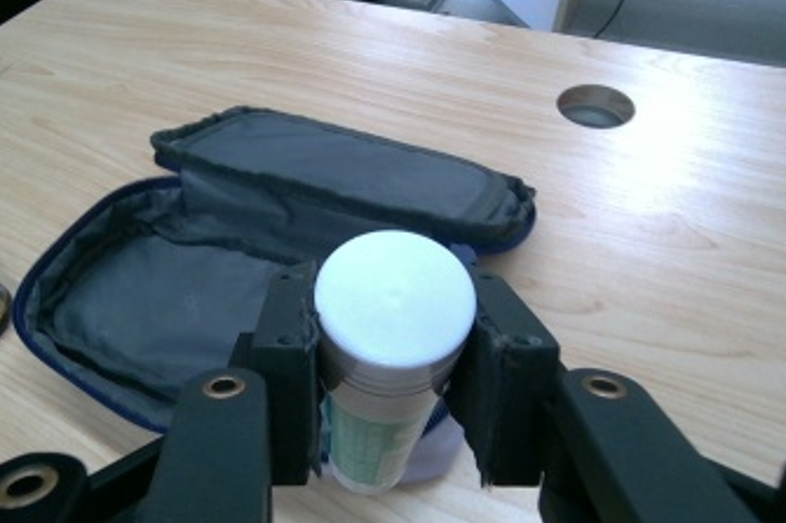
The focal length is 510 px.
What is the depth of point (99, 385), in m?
0.22
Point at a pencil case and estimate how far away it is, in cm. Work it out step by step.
Position in the image: (144, 289)
Edges: (31, 349), (413, 148)
Size in pixels = √((413 - 31)² + (349 - 148)²) = 432 px
True size ≈ 22.1 cm
Distance from the camera = focal length · true size / size in pixels = 510 · 22.1 / 432 = 26.1 cm
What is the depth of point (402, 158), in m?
0.29
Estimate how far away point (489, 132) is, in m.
0.34
